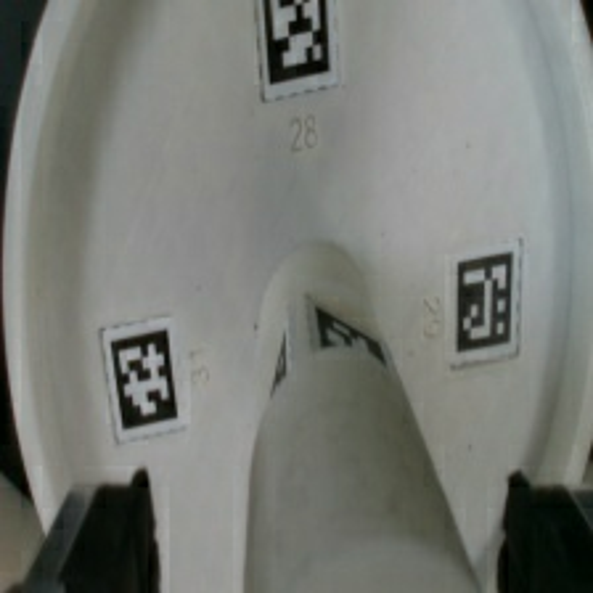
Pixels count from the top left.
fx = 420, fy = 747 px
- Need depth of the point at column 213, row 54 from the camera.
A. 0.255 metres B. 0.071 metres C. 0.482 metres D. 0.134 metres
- D.
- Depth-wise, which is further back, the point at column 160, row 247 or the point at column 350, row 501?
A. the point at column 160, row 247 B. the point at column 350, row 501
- A.
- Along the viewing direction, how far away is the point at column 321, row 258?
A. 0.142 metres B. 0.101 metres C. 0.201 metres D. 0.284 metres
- A.
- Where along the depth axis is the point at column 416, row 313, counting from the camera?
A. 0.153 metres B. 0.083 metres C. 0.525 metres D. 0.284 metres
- A.
